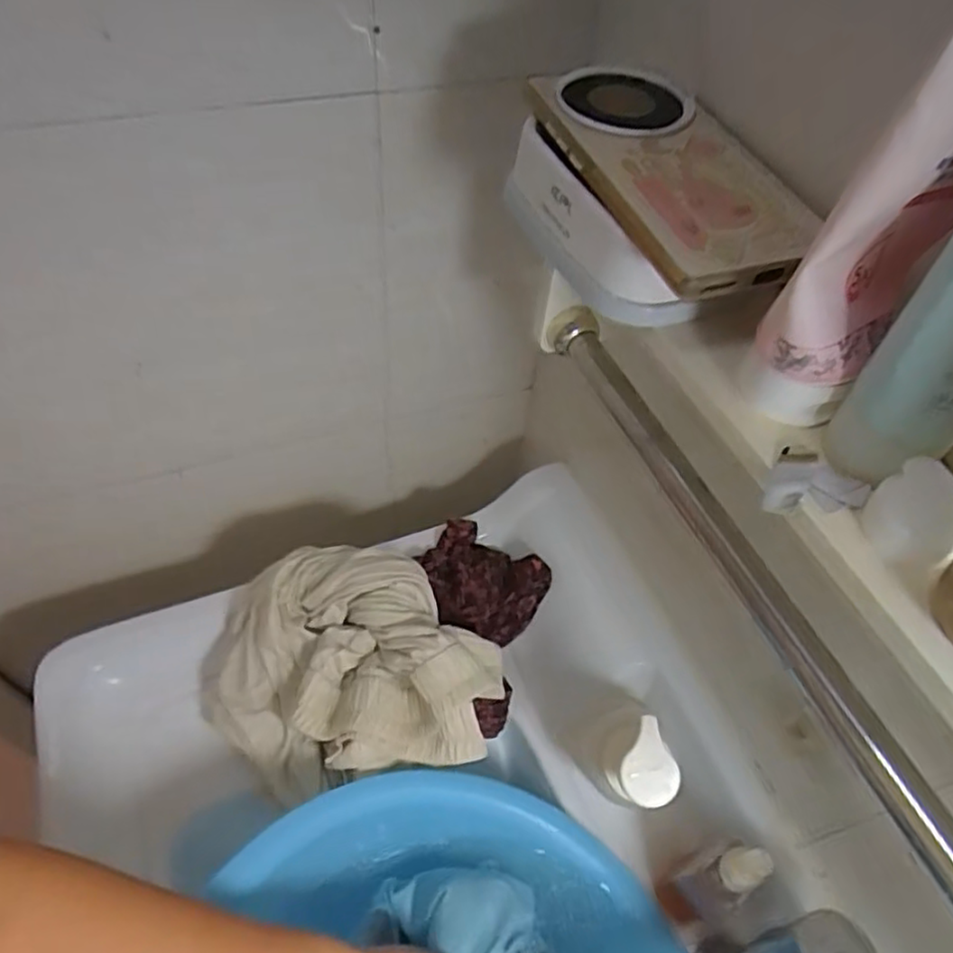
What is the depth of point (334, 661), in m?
0.486
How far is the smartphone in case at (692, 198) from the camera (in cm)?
30.3
